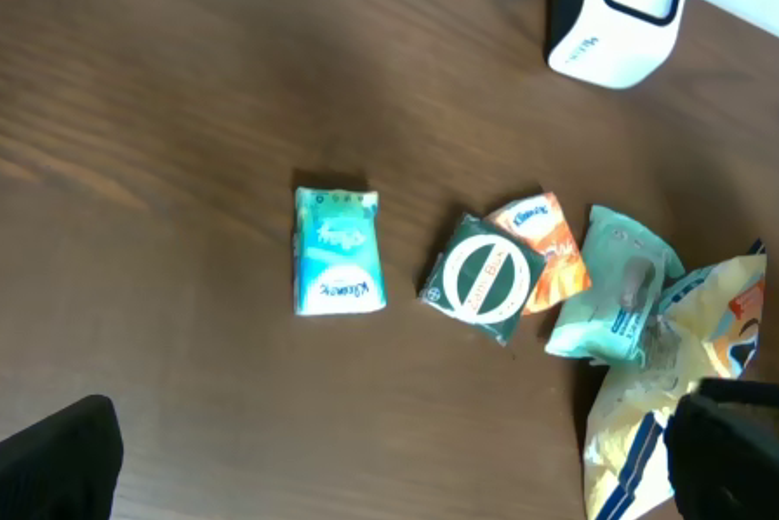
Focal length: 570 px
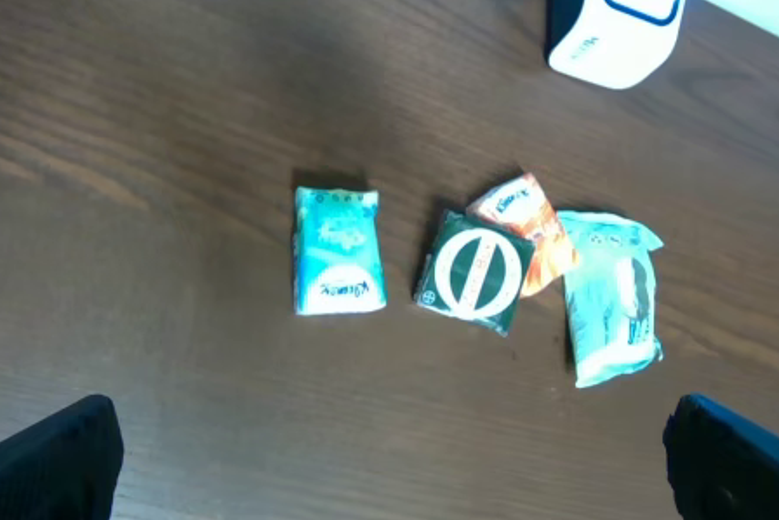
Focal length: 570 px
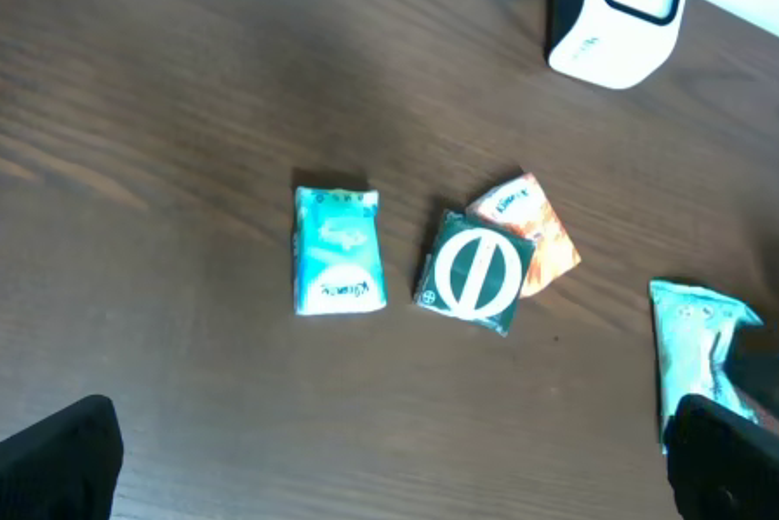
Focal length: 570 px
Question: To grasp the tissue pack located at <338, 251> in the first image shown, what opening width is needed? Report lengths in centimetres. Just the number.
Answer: 5.0

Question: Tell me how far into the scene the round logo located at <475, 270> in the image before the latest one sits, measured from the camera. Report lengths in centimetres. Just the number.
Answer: 35.8

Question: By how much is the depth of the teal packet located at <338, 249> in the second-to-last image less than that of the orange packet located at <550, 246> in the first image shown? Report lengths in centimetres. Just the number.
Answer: 5.7

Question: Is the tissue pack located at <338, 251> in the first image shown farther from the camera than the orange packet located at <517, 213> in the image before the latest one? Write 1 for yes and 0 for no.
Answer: 0

